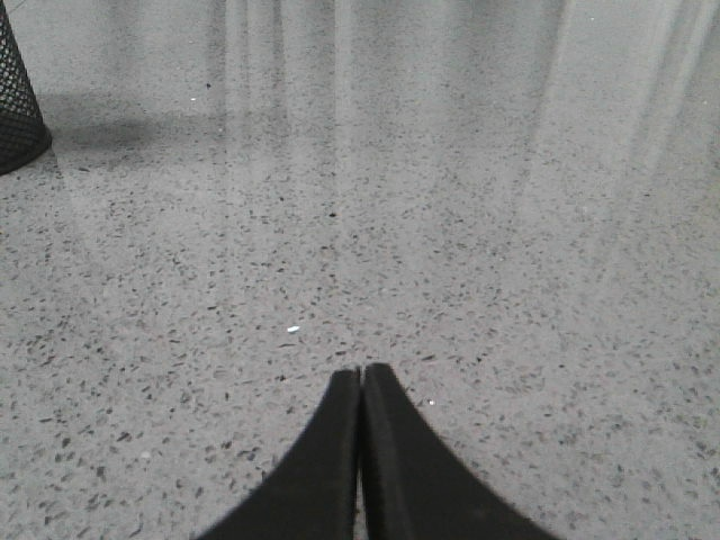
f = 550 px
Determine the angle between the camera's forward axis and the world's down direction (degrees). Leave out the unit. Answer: 52
